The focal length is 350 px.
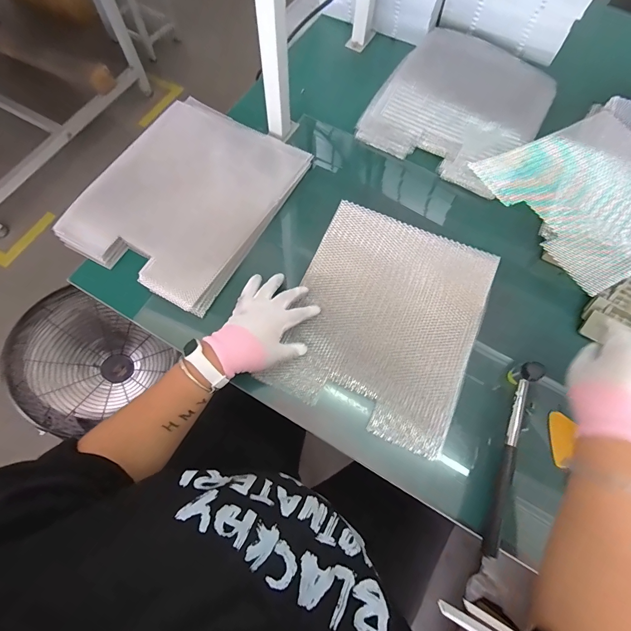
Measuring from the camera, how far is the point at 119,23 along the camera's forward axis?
4.566 feet

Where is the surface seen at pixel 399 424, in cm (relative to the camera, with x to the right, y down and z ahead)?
(11.4, 14.9, 48.4)

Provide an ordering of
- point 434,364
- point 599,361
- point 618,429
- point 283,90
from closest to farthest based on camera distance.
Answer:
1. point 618,429
2. point 599,361
3. point 434,364
4. point 283,90

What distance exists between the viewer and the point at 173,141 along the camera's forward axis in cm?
63.9

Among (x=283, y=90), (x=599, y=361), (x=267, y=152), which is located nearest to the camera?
(x=599, y=361)

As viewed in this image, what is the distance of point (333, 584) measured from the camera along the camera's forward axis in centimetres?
29.0

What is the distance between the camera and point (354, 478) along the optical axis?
2.235 feet

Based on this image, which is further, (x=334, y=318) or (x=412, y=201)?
(x=412, y=201)

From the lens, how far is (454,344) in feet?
1.707

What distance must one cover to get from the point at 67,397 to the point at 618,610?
1.074 m

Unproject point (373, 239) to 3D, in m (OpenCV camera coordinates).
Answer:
(0.096, -0.126, 0.583)

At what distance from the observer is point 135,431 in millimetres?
397

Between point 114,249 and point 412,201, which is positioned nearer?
point 114,249

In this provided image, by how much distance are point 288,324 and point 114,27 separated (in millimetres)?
1645

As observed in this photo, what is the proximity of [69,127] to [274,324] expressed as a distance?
1524 millimetres

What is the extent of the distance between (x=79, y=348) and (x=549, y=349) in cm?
103.4

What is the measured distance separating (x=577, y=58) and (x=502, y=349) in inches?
31.09

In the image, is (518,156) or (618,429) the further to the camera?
(518,156)

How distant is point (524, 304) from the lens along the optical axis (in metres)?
0.644

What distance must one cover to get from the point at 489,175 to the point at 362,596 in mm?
585

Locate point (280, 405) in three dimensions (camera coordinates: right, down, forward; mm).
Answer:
(-55, 139, 550)

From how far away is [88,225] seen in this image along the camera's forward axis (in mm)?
574

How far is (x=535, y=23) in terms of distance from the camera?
70.2 cm
